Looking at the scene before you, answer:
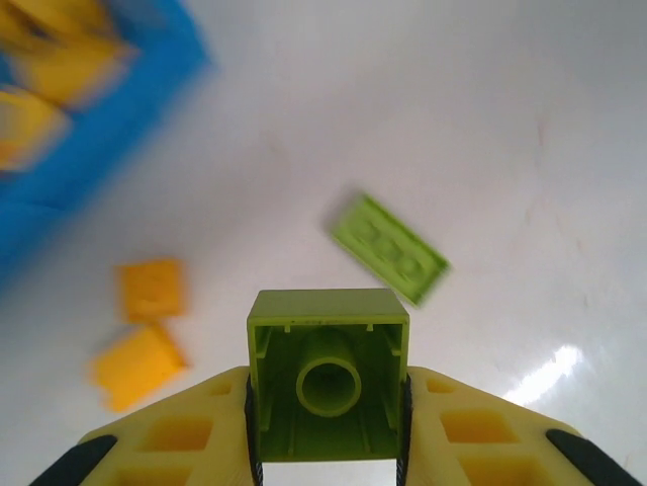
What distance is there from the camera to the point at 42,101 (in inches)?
7.80

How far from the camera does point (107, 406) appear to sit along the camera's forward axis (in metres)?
0.21

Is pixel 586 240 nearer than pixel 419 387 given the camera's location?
No

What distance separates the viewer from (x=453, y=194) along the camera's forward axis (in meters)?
0.24

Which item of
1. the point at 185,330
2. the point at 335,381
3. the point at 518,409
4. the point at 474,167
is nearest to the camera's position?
the point at 518,409

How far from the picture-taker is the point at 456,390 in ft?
0.25

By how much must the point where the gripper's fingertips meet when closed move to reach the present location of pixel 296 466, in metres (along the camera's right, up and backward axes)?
(-0.016, -0.086, -0.121)

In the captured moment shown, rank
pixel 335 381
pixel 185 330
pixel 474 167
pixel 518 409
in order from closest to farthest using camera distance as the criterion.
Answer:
pixel 518 409
pixel 335 381
pixel 185 330
pixel 474 167

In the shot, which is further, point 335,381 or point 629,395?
point 629,395

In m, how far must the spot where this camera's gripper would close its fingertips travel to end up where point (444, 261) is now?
0.14

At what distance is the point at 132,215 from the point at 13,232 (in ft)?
0.20

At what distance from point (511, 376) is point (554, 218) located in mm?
98

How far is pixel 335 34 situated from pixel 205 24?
0.264 feet

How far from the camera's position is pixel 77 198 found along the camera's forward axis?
19.6 centimetres

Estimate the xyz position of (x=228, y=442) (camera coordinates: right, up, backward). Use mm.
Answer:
(-15, -31, -60)

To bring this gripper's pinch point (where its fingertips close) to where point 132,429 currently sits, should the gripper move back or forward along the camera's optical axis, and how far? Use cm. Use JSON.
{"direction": "back", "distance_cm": 2.9}

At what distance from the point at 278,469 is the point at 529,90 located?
0.27 metres

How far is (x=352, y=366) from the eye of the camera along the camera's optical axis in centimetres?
8.2

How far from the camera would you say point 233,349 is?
221 millimetres

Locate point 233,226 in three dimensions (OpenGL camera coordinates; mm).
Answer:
(-52, 9, -229)

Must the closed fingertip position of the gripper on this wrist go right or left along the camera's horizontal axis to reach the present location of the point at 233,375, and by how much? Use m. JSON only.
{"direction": "left", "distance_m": 0.021}

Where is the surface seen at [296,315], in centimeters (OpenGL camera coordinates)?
(-0.6, -1.5, -8.1)

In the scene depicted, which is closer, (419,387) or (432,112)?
(419,387)

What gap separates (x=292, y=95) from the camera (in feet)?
0.79

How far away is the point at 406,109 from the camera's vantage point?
243 mm

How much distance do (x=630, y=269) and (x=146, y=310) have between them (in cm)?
28.1

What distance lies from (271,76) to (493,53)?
142 mm
